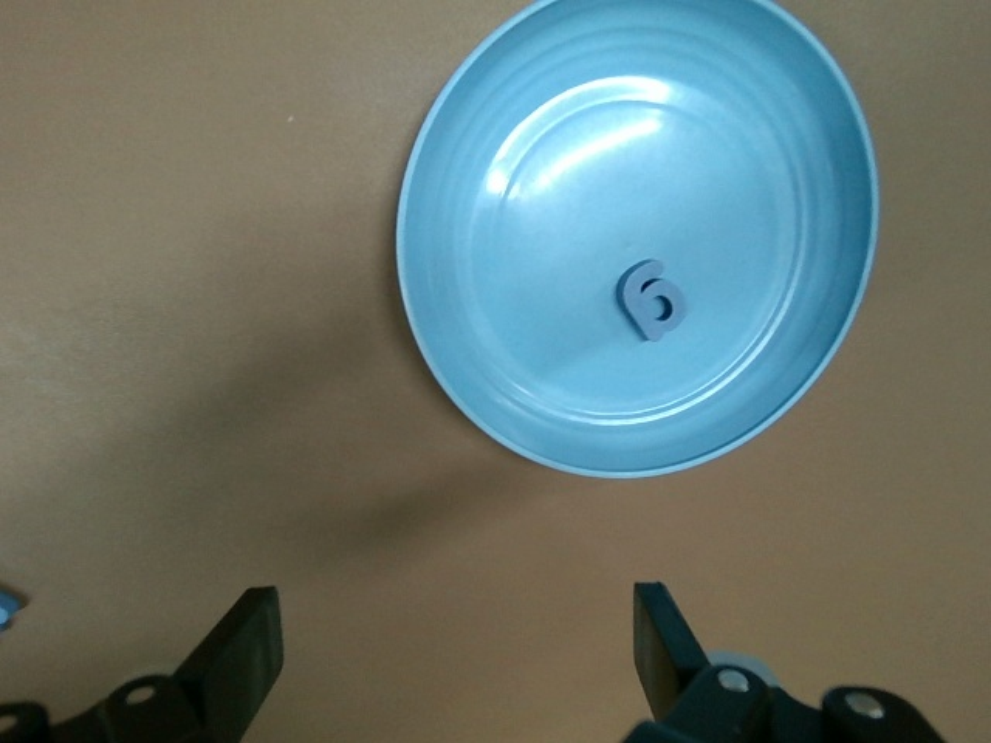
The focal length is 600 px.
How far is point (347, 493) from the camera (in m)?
0.278
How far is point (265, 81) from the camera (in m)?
0.228
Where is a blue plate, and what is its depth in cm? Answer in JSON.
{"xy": [638, 205], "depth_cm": 25.2}
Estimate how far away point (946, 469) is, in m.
0.315
